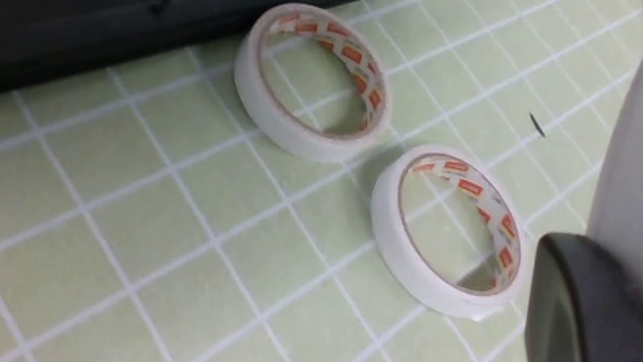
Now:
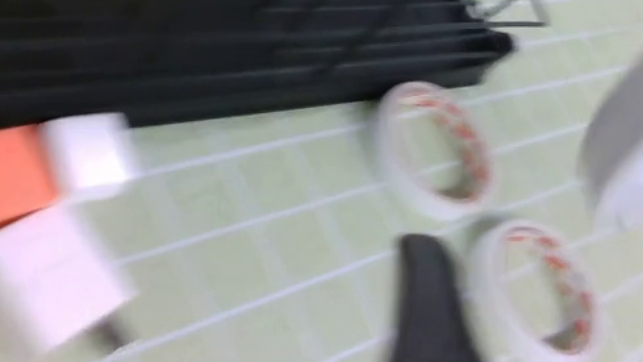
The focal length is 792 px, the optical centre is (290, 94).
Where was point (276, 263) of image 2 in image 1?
[119, 252]
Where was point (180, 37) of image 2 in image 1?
out of view
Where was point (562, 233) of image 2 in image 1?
[474, 153]
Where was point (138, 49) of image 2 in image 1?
out of view
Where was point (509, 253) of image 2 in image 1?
[416, 187]
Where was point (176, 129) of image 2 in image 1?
out of view
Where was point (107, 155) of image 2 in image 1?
out of view
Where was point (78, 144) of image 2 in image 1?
out of view
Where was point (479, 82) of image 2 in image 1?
out of view
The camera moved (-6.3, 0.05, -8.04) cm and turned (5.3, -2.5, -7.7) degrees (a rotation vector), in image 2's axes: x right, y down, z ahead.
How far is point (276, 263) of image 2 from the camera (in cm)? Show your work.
Same point in image 1: (119, 252)
Lens distortion: small
Corrected for the turn = (119, 252) rotated by (-5.3, 2.5, 7.7) degrees = (127, 305)
Disparity in x = 127 - 276 = -149 px
Pixels from centre = 127 - 290 = -163 px
Depth = (focal length * move right - pixels from centre * move ahead) / disparity = (792 * (-6.3) - (-163) * (-8.04)) / (-149) = (-4989.6 - 1310.52) / (-149) = -6300.12 / (-149) = 42.3 cm
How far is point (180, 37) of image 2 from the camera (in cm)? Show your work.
Same point in image 1: out of view, so can't triangulate
Estimated depth: about 43.0 cm
